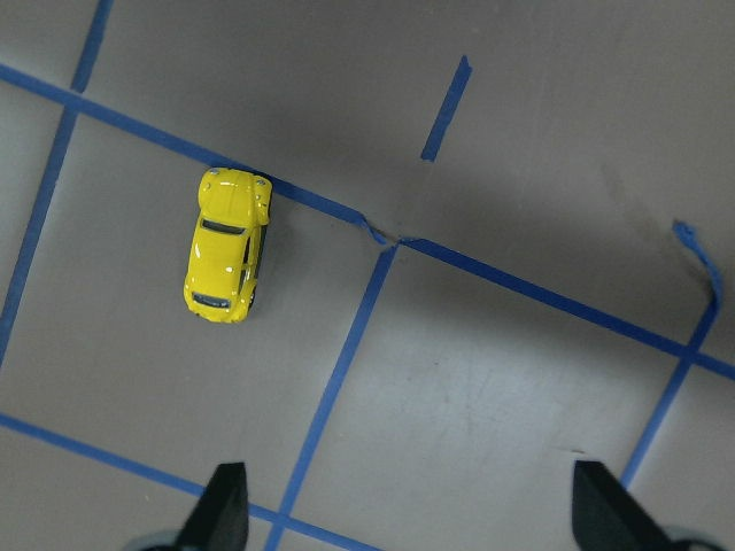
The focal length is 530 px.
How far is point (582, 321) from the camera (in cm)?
39.8
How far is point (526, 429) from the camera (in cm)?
41.1
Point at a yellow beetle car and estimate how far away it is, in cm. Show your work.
Position in the image: (221, 281)
Edges: (216, 322), (239, 170)
Span in pixels = √((239 - 216)² + (322 - 170)²) = 154 px
True span ≈ 10.6 cm
Depth = focal length · true span / span in pixels = 530 · 10.6 / 154 = 36.5 cm
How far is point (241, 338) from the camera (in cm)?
39.7
